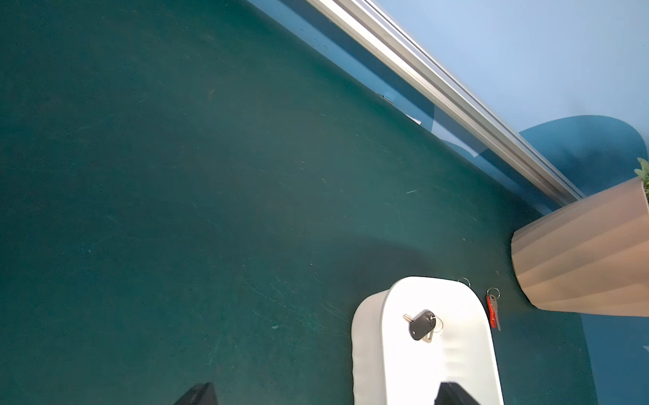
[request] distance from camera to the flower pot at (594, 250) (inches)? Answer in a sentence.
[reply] The flower pot at (594, 250) appears at a camera distance of 14.1 inches.
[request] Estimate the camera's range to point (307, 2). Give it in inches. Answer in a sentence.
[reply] The depth at point (307, 2) is 13.2 inches.
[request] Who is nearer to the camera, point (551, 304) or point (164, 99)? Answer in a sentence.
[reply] For point (551, 304) versus point (164, 99), closer to the camera is point (164, 99).
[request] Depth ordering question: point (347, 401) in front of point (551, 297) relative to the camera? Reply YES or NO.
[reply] YES.
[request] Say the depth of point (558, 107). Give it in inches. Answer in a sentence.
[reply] The distance between the lens and point (558, 107) is 16.3 inches.
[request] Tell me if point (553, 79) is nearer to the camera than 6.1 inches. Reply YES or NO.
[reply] NO.
